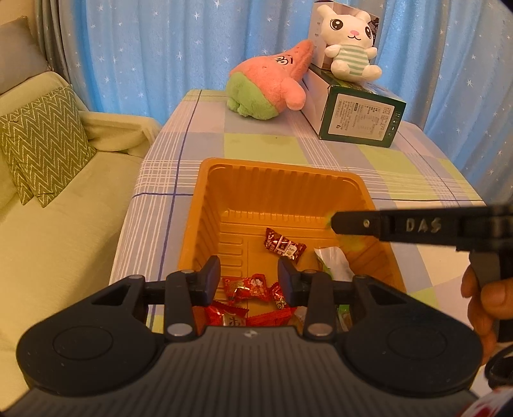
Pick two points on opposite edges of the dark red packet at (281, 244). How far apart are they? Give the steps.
Physical span ≈ 4.8 cm
Edge pixels: (265, 237), (301, 254)
Span in the image = √((301 - 265)² + (254 - 237)²) = 40 px
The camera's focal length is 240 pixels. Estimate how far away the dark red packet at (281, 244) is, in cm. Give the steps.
Distance = focal length × physical span / span in the image = 240 × 4.8 / 40 = 28.8 cm
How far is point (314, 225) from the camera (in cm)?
32.2
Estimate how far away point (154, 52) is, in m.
0.78
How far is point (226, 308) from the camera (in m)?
0.20
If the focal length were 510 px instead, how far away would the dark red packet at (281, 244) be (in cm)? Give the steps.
Distance = focal length × physical span / span in the image = 510 × 4.8 / 40 = 61.2 cm
